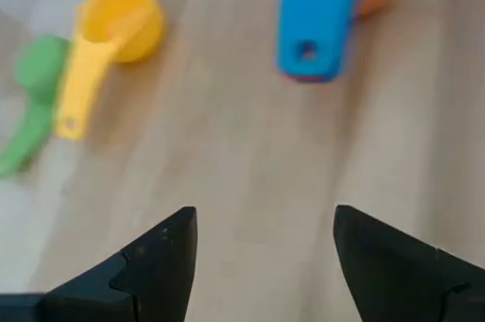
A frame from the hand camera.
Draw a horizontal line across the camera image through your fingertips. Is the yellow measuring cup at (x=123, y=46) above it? yes
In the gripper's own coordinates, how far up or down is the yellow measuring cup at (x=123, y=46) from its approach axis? up by 5.2 cm
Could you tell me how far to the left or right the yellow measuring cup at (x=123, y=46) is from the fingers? left by 9.0 cm
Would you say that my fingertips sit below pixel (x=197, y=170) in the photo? yes
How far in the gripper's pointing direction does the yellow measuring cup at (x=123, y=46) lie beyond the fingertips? ~16.4 cm
